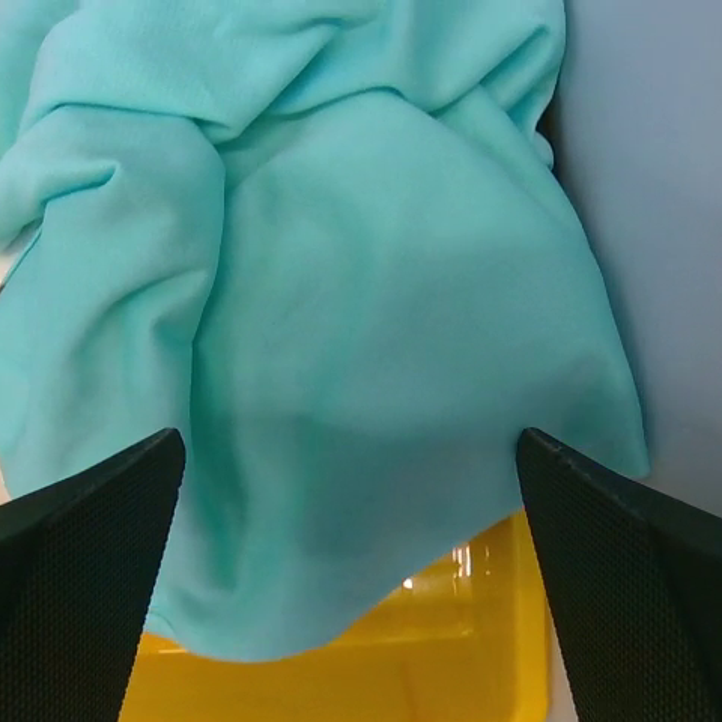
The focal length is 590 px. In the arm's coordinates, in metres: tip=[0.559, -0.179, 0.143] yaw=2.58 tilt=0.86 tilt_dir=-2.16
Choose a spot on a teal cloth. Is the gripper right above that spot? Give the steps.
Teal cloth: at (288, 218)
Where the gripper would land: (347, 437)
Error right in the picture ≈ -0.017 m
Error up in the picture ≈ 0.060 m
Picture right, in the arm's axes = (cos(yaw), sin(yaw)) = (cos(2.58), sin(2.58)) = (-0.846, 0.533)
Picture up, in the arm's axes = (-sin(yaw), cos(yaw)) = (-0.533, -0.846)
Move = error right × picture right + error up × picture up = -0.017 × (-0.846, 0.533) + 0.060 × (-0.533, -0.846) = (-0.018, -0.060) m
Target = tip + move = (0.559, -0.179) + (-0.018, -0.060) = (0.541, -0.239) m
Length of the move = √((-0.018)² + (-0.060)²) = 0.063 m
Lined up (within 0.02 m)? 0.063 ≥ 0.02, so no
